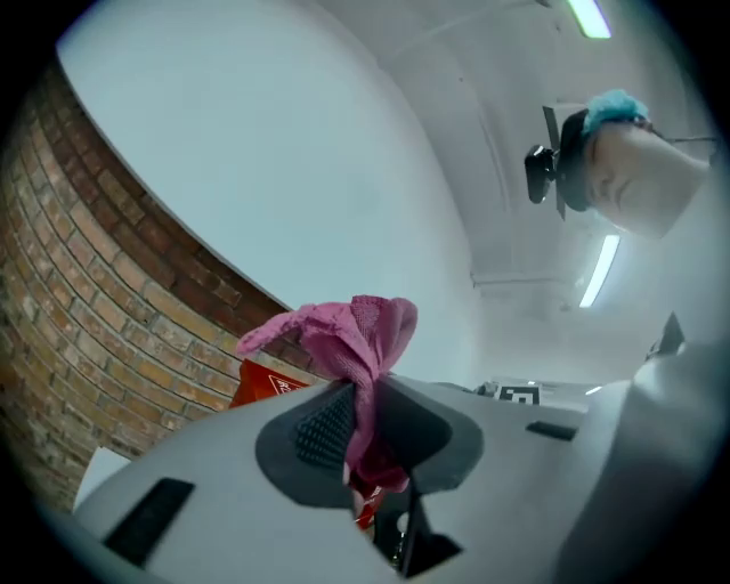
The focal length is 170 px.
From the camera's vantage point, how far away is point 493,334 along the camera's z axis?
2.865 metres

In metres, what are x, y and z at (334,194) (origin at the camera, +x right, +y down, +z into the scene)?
(-0.089, -0.312, 0.491)

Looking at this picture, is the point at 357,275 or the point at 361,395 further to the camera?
the point at 357,275

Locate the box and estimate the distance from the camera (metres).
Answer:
(260,384), 0.223 metres

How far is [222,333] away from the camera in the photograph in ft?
1.289

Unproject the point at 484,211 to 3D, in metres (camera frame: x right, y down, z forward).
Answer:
(1.301, -0.877, 1.503)

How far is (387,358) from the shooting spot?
0.352ft

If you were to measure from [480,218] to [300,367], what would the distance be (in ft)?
7.034

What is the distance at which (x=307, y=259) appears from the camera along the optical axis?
0.434m

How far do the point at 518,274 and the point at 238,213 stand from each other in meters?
2.423

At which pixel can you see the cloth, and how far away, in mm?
[349, 338], 103 mm

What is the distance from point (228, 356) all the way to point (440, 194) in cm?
165.8

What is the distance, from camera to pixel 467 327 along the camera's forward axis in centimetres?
173.3

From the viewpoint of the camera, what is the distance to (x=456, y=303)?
4.616 ft

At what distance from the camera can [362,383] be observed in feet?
0.327

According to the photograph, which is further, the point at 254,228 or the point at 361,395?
the point at 254,228

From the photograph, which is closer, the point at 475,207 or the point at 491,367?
the point at 475,207

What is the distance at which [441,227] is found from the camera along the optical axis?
1.183 metres

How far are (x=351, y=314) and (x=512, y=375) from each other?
3.792 meters
